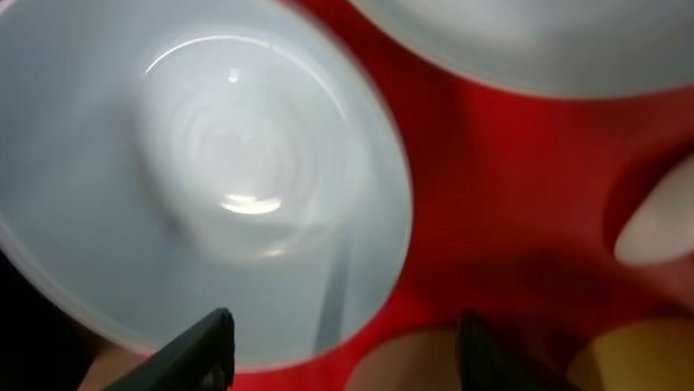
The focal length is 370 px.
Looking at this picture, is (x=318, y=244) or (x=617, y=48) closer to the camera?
(x=617, y=48)

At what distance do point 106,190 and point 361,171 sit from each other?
9.8cm

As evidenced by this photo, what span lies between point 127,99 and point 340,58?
0.260 feet

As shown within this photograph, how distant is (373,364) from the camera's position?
16.6cm

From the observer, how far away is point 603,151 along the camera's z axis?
0.128 m

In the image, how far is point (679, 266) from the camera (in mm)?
147

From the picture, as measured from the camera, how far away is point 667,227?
129mm

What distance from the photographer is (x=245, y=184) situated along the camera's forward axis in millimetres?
142

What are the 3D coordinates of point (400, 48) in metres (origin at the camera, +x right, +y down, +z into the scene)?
(0.017, -0.047, 0.118)

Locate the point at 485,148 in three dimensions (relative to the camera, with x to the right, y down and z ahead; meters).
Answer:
(0.050, -0.017, 0.131)

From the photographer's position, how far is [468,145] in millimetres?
131

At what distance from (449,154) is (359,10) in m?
0.057

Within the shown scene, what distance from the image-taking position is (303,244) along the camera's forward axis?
154 mm

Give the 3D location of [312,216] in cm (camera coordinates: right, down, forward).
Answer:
(-1.4, 0.8, 14.7)

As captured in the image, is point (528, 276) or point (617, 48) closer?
point (617, 48)

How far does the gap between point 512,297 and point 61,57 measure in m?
0.196

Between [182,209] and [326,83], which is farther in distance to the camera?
[182,209]

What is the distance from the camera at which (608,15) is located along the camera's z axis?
10.8 centimetres

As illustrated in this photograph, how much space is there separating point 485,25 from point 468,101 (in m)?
0.024

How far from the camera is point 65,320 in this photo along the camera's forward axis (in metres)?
0.192

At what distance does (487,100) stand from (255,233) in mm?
103
